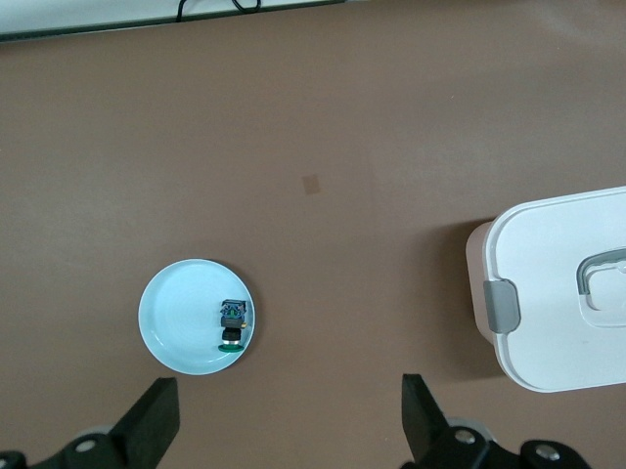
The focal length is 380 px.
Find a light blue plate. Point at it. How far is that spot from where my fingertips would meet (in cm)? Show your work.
Where the fingertips would meet: pixel (292, 381), depth: about 16.4 cm
Light blue plate: pixel (183, 297), depth: about 60.8 cm
Ahead = object depth - fingertip depth = 60.8 - 16.4 = 44.4 cm
Right of the fingertips: about -20.3 cm
Down from the fingertips: about 3.2 cm
Straight-line distance = sqrt(ahead^2 + right^2 + down^2) = sqrt(44.4^2 + (-20.3)^2 + 3.2^2) = 48.9 cm
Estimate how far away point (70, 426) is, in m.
0.618
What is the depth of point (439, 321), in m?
0.607
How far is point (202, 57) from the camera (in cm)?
59.9
